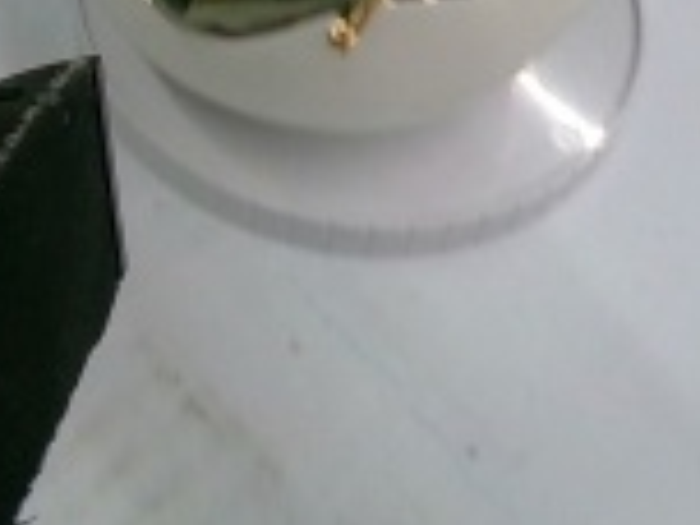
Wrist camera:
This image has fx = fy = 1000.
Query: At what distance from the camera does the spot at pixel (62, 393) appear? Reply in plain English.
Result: It's about 0.096 metres away.
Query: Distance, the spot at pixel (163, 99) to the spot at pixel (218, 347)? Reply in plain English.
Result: Looks like 0.067 metres.
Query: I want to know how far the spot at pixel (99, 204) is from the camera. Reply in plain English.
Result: Around 0.105 metres.
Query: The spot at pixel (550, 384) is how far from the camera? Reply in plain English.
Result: Looks like 0.253 metres.
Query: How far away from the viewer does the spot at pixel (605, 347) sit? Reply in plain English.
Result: 0.259 metres.
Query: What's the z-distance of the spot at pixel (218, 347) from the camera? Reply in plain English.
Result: 0.247 metres from the camera.
